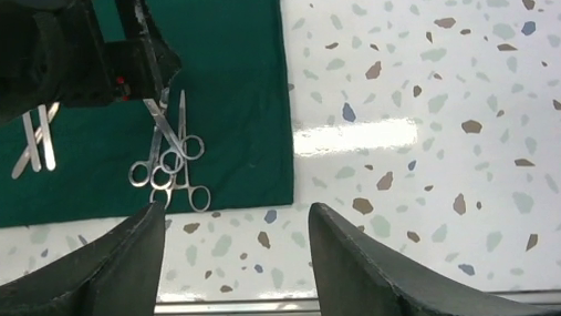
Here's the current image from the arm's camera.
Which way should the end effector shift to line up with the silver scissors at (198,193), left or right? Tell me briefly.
Going by the photo, left.
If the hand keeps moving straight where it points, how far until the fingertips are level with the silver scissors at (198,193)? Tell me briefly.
Around 200 mm forward.
